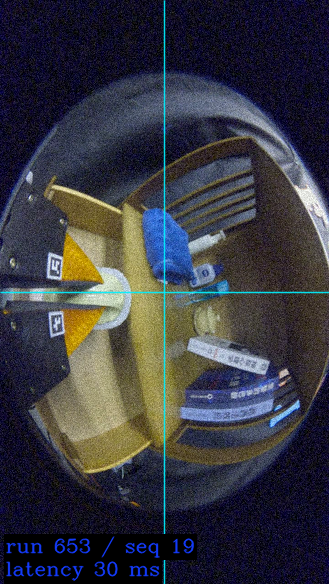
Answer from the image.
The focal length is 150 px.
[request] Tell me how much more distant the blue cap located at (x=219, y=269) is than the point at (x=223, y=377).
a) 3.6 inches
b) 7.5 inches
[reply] a) 3.6 inches
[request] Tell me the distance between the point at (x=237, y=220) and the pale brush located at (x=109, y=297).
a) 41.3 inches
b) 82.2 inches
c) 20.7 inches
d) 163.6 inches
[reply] c) 20.7 inches
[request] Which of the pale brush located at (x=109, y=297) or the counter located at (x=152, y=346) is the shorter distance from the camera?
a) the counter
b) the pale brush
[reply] b) the pale brush
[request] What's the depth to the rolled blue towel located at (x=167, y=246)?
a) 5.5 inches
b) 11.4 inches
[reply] b) 11.4 inches
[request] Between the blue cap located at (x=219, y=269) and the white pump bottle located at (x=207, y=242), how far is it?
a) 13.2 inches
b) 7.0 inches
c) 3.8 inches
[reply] c) 3.8 inches
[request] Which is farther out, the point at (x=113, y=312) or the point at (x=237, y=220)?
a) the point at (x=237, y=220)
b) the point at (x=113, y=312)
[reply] a) the point at (x=237, y=220)
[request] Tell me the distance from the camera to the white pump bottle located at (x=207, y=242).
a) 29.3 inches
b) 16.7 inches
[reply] b) 16.7 inches
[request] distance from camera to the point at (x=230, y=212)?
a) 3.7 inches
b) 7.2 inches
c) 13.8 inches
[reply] c) 13.8 inches
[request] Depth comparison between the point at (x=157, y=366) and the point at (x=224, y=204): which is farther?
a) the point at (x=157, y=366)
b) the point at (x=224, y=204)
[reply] b) the point at (x=224, y=204)
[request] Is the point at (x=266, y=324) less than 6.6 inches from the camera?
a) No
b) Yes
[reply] a) No
